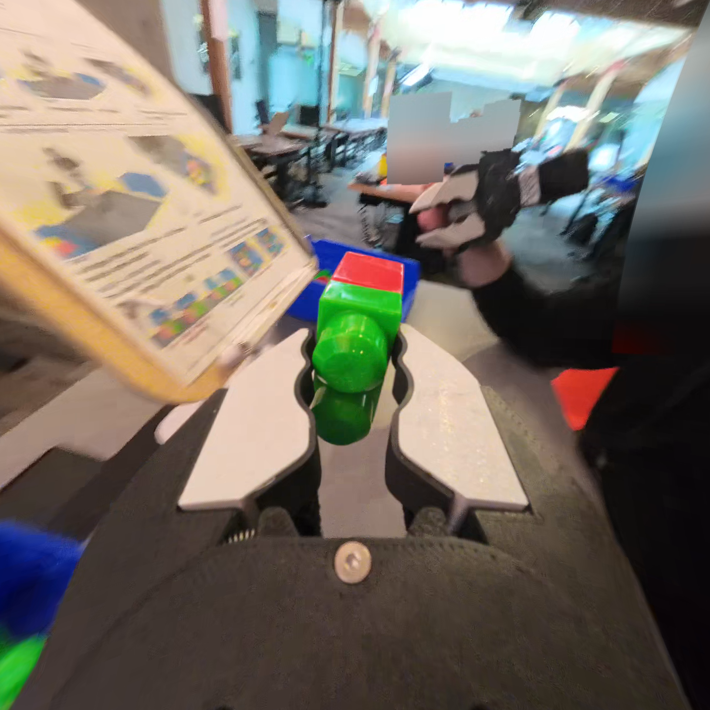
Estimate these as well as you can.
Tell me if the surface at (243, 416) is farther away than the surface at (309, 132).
no
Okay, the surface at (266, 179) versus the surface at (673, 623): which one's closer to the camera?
The closer one is the surface at (673, 623).
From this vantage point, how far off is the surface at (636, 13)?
The camera is 168.0 in from the surface at (636, 13).
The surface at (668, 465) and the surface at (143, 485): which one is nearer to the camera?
the surface at (143, 485)
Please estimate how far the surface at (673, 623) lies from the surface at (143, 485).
Close to 20.1 in.
